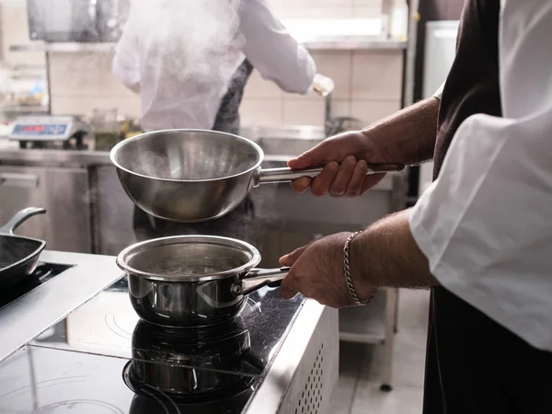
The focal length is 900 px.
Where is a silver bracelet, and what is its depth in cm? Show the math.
Location: (350, 277)
Opposite edges: (347, 238), (358, 305)
Size in the image = √((358 - 347)² + (305 - 238)²) = 68 px
True size ≈ 7.7 cm
Distance = focal length · true size / size in the image = 900 · 7.7 / 68 = 101.9 cm
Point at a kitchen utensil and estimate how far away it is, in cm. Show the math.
Location: (196, 171)
Opposite edges: (119, 171), (403, 166)
Size in the image = √((403 - 119)² + (171 - 166)²) = 284 px
True size ≈ 37.1 cm
Distance = focal length · true size / size in the image = 900 · 37.1 / 284 = 117.6 cm
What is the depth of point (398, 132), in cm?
120.7
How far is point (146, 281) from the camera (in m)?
1.053
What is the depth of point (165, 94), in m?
1.753
